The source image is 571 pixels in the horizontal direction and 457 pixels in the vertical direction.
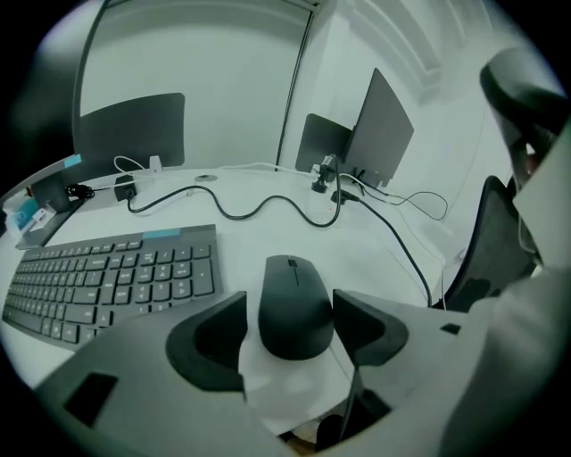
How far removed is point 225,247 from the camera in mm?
164

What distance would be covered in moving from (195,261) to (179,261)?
1.7 cm

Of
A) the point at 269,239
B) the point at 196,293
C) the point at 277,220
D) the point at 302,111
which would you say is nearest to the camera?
the point at 196,293

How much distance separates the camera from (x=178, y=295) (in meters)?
0.085

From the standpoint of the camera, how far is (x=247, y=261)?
15.4 centimetres

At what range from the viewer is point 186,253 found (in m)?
0.114

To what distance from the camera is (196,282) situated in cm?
9.9

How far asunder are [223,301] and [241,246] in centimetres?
9.2

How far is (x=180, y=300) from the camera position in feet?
0.275

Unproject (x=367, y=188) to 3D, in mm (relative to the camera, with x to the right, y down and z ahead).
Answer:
(440, -212, 675)

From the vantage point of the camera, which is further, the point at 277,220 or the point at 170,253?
the point at 277,220

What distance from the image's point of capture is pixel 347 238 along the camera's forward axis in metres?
0.236

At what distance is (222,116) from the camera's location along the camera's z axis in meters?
0.496

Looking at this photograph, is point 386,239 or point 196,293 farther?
point 386,239

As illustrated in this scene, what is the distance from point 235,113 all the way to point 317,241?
709 millimetres

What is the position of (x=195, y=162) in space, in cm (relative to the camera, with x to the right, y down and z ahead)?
(-47.0, -33.0, 56.8)

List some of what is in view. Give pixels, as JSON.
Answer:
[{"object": "black mouse", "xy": [295, 302]}, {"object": "dark keyboard", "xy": [107, 273]}]

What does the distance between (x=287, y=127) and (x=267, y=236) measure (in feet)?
2.291
